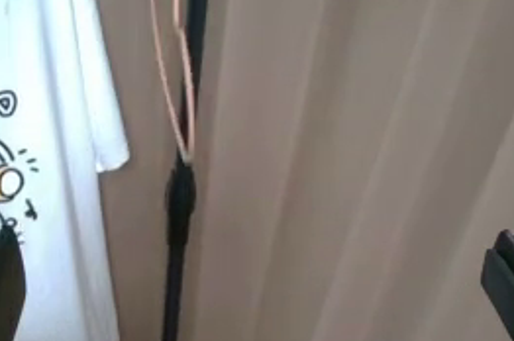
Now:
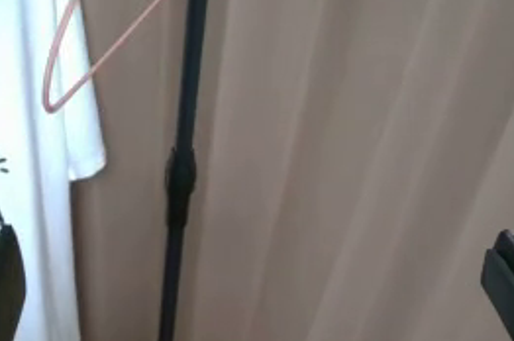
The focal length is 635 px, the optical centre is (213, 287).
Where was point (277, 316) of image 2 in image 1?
[278, 326]
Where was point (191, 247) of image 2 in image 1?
[192, 260]
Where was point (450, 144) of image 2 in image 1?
[445, 158]
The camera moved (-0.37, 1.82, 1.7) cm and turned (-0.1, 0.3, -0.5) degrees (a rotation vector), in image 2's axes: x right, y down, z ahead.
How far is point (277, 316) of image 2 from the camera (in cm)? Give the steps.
Same point in image 1: (278, 326)
Lens distortion: small
With the camera's turn undone = (278, 326) rotated by (0.1, -0.3, 0.5) degrees = (274, 325)
Shift in y = 325 - 316 = 9 px, too small to triangulate
Depth by eye ~ 117.4 cm
